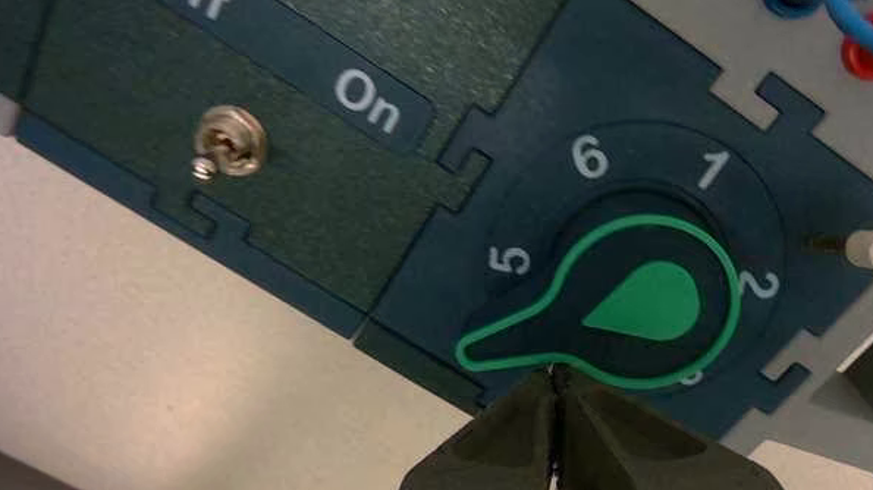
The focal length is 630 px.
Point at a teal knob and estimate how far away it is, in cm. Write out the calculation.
Pixel: (646, 300)
Edges: (520, 287), (740, 312)
Size in pixels = √((740 − 520)² + (312 − 287)²) = 221 px
Actual size ≈ 4.9 cm
Distance from the camera = focal length × actual size ÷ size in pixels = 630 × 4.9 ÷ 221 = 14.0 cm
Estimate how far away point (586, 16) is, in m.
0.14
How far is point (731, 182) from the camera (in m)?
0.14
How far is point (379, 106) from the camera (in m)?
0.14
